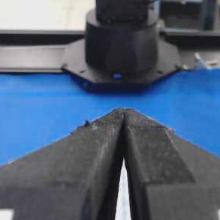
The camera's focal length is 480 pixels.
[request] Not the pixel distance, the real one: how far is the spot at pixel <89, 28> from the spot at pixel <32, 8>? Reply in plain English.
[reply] My estimate is 249.4 cm.
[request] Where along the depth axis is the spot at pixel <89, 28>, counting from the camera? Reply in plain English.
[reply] Its depth is about 76.4 cm.
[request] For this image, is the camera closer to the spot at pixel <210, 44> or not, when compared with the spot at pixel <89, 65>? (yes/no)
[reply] no
